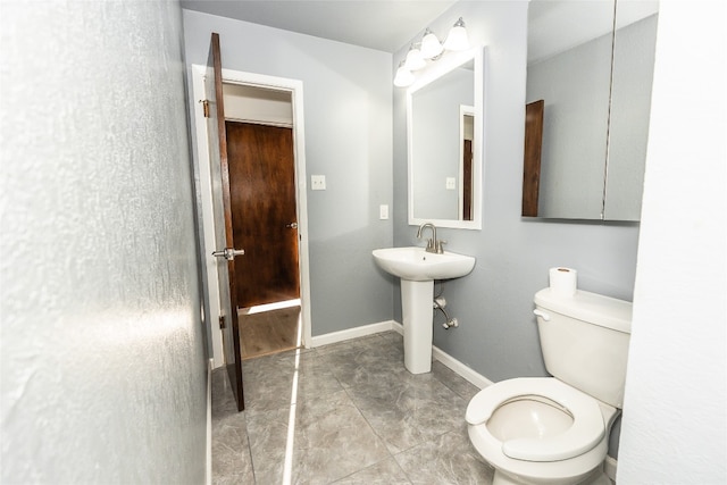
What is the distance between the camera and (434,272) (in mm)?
1823

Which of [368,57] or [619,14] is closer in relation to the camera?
[619,14]

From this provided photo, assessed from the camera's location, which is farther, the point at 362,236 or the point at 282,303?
the point at 282,303

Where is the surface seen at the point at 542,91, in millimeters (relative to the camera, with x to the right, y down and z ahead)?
(794, -671, 1424)

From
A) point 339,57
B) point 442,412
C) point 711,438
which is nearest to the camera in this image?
point 711,438

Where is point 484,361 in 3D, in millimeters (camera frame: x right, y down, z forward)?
(704, 694, 1866)

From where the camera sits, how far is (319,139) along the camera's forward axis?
91.9 inches

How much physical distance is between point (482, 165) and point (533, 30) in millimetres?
632

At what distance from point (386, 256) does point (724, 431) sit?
166cm

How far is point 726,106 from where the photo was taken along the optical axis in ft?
1.61

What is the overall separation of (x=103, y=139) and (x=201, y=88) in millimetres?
2067

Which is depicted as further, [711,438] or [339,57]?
[339,57]

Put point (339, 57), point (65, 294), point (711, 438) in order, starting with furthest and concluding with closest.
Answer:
point (339, 57), point (711, 438), point (65, 294)

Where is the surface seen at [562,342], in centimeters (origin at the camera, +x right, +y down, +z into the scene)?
(76, 38, 123)

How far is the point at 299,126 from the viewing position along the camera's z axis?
2264mm

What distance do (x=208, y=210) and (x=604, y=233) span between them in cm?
213

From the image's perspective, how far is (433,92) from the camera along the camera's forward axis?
2111 mm

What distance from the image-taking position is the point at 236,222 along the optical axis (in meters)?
3.43

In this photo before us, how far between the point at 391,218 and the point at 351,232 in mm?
372

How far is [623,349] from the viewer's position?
3.46ft

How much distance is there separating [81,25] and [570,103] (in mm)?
1560

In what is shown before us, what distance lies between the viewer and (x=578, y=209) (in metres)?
1.31

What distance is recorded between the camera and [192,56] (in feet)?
6.44
